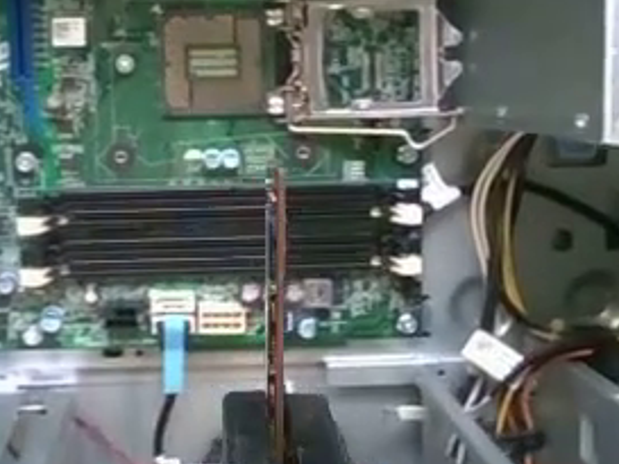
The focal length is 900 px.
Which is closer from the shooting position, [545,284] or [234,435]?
[234,435]

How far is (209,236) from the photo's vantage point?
368 mm

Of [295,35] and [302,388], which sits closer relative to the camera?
[295,35]

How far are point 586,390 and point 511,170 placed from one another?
0.092 m

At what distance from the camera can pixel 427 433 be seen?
39.7cm

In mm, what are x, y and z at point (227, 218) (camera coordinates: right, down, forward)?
(-34, -6, 368)

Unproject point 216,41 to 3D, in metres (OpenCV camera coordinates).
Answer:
(-0.038, -0.078, 0.359)

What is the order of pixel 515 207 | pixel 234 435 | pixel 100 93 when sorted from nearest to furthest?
pixel 234 435
pixel 100 93
pixel 515 207

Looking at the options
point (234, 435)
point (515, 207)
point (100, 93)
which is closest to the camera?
point (234, 435)

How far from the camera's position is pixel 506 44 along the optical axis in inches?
11.97

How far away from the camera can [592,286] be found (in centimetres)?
41.2

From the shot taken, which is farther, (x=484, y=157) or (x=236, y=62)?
(x=484, y=157)

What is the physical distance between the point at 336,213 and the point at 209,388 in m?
0.098

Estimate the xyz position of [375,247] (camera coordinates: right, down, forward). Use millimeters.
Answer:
(26, 6, 378)

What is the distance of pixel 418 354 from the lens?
404mm

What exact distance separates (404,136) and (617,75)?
129 mm

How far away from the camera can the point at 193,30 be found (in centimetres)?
35.7

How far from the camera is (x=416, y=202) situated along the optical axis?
36.6 cm

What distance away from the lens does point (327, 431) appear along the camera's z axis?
153 mm

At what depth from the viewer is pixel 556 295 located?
0.410 metres

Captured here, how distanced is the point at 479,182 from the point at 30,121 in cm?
18.7

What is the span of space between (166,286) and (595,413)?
0.171 m

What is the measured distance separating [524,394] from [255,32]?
0.182 metres
